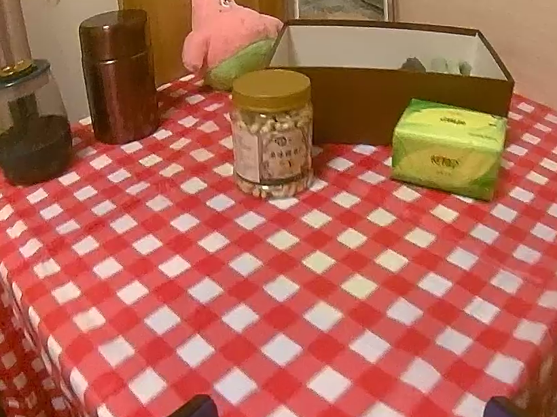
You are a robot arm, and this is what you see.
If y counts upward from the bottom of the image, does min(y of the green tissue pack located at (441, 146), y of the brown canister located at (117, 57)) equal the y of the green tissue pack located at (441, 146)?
Yes
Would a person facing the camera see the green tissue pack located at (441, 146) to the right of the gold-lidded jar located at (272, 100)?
No
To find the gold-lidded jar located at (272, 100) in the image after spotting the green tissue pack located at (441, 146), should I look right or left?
Left
